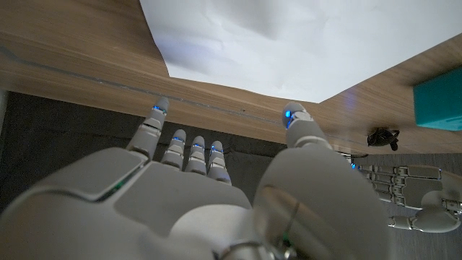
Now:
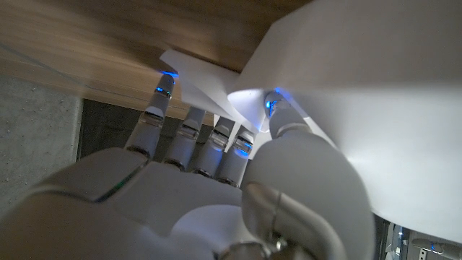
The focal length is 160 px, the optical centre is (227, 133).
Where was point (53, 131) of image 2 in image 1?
out of view
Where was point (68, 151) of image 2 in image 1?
out of view
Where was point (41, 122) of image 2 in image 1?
out of view
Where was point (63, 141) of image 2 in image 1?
out of view
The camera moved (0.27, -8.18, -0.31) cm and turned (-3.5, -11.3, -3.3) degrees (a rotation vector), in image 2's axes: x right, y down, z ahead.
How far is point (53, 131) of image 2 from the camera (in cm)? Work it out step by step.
Same point in image 1: out of view, so can't triangulate
Estimated depth: about 54.4 cm
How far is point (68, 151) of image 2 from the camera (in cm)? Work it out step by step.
Same point in image 1: out of view, so can't triangulate
Estimated depth: about 61.5 cm
